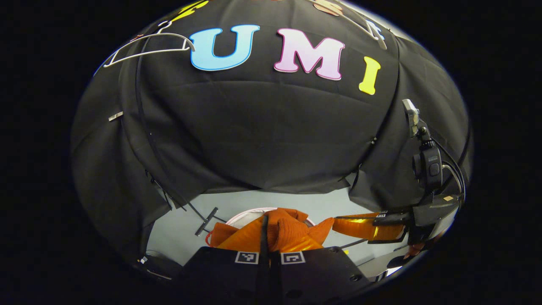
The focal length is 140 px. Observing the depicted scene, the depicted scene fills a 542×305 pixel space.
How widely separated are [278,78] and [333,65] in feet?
0.944

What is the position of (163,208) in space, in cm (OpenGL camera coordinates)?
(-86.1, -49.9, -74.7)

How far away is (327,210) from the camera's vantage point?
806mm

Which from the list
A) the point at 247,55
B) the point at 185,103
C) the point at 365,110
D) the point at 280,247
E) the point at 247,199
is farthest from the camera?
the point at 247,199

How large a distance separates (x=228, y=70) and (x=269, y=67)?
0.162 meters

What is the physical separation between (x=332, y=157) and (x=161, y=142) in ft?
3.465

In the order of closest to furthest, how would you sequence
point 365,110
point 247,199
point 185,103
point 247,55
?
point 247,55 < point 185,103 < point 365,110 < point 247,199

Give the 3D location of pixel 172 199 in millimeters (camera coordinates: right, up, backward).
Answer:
(-739, -391, -769)

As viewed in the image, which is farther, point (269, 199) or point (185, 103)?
point (269, 199)

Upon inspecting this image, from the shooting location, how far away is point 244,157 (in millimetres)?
724

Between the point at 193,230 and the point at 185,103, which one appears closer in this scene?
the point at 185,103

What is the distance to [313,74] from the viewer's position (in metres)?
0.470

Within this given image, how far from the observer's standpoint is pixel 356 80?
0.497 m

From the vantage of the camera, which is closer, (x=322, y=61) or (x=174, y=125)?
(x=322, y=61)

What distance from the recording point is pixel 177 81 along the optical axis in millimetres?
407

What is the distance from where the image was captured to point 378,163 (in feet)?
2.505

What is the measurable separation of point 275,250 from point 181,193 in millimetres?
1039

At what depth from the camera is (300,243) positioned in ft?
0.258

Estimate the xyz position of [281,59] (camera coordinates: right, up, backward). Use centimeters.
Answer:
(4.5, 43.4, -41.6)

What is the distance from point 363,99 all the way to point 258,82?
582 millimetres

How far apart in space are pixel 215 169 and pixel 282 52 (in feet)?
2.524

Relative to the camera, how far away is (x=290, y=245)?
0.077m

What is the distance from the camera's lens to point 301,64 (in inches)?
17.33
